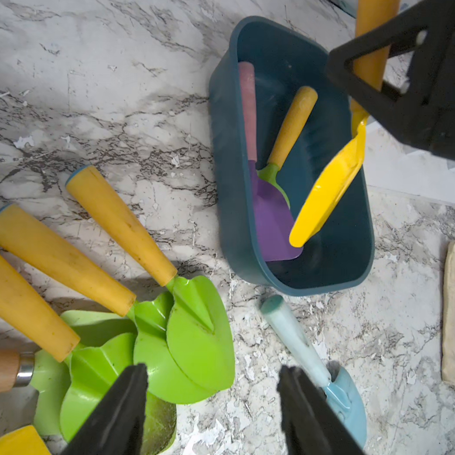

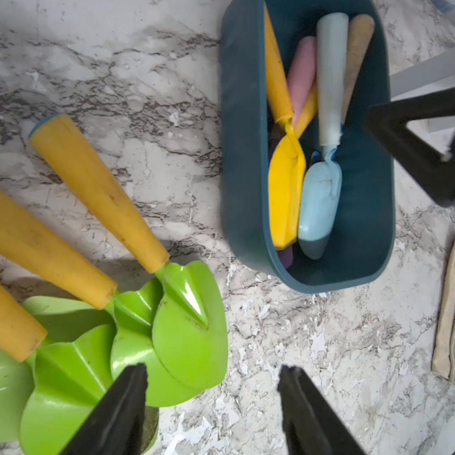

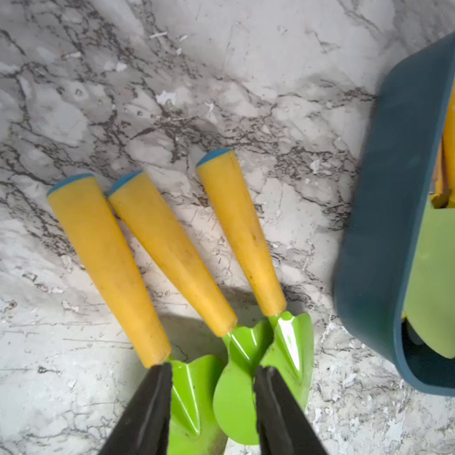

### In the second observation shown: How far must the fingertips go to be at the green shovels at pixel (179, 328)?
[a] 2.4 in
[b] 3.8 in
[b]

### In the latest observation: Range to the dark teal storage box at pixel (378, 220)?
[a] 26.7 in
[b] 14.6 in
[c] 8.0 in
[c]

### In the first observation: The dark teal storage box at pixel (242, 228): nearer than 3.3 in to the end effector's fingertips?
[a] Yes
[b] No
[b]

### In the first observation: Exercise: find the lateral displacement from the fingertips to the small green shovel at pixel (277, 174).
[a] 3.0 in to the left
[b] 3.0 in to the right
[b]

